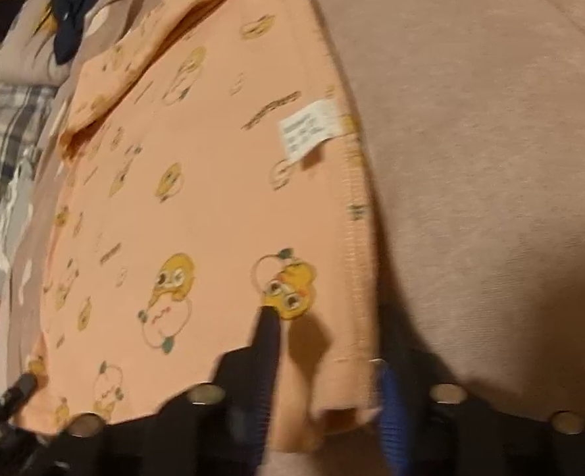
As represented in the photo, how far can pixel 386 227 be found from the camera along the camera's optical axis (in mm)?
116

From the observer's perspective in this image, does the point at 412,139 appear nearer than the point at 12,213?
Yes

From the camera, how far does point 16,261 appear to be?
0.54 m

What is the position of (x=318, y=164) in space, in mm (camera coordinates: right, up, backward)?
(9, 25, -139)

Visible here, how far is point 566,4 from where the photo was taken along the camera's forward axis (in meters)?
0.09

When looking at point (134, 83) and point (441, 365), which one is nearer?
point (441, 365)

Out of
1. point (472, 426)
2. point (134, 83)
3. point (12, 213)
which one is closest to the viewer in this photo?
point (472, 426)

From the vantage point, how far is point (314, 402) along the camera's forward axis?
110 mm

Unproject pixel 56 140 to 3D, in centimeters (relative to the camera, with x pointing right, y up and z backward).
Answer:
(-38.5, 15.1, -56.7)

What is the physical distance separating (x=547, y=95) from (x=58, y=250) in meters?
0.39

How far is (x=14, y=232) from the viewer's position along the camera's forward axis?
63.1 centimetres

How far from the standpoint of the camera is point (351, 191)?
124 millimetres

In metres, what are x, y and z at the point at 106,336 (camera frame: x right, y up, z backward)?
(-0.106, -0.057, -0.211)

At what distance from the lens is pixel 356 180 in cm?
12.5

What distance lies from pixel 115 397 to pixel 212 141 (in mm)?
141

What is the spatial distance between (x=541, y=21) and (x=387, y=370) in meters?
0.11

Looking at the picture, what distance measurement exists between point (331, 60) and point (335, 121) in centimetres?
3.7

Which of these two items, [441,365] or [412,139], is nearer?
[441,365]

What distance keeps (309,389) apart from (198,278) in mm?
75

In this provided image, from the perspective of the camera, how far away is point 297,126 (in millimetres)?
143

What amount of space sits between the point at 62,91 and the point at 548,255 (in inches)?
39.54

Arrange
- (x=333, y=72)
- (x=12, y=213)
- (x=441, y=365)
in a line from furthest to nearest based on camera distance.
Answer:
(x=12, y=213) > (x=333, y=72) > (x=441, y=365)

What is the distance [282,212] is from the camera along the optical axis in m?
0.14
